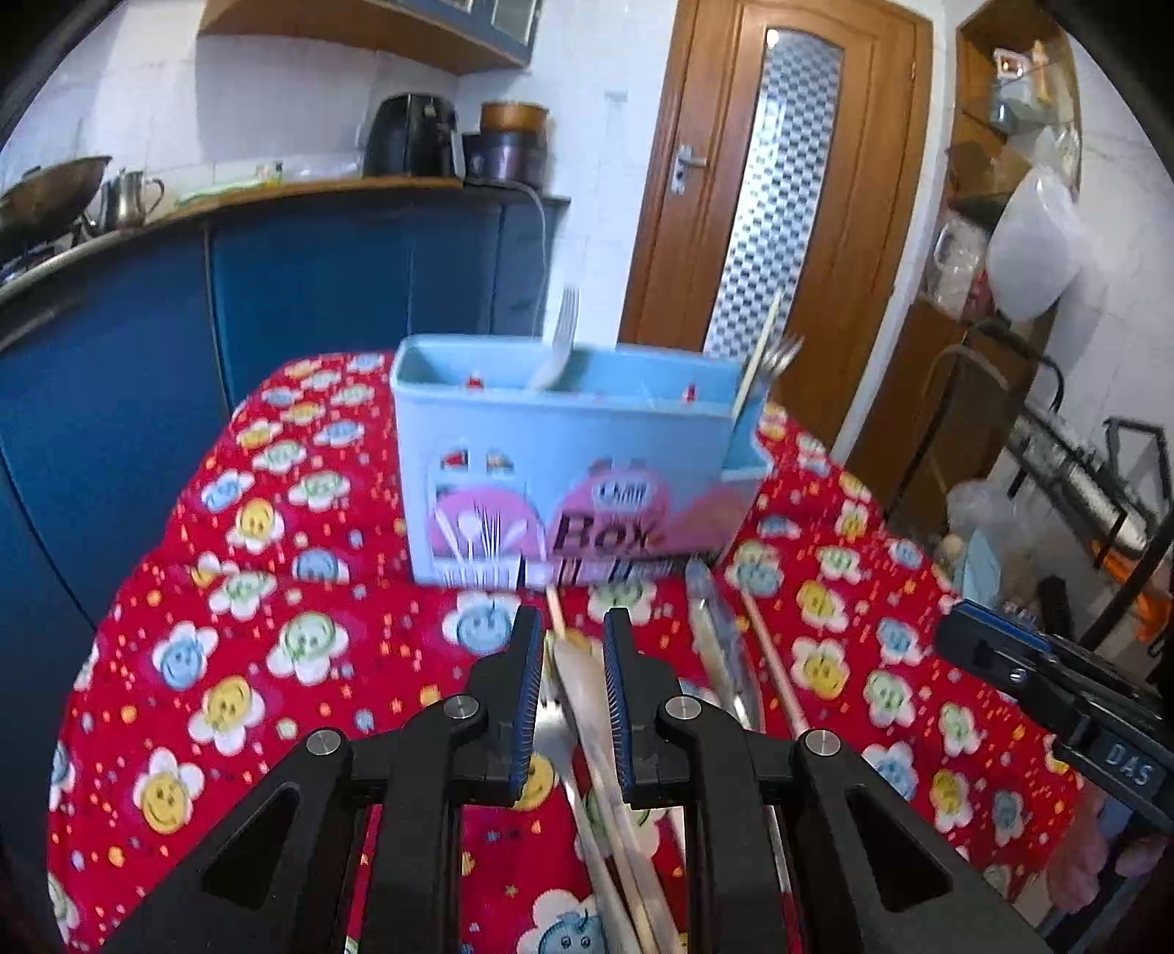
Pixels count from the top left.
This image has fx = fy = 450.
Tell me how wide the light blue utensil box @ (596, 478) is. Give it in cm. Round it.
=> It's about 12 cm across.
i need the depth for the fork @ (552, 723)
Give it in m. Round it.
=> It's roughly 0.17 m from the lens.
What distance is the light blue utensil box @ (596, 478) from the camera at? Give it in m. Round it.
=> Around 0.20 m.
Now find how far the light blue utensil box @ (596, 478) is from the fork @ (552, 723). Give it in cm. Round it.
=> About 11 cm.
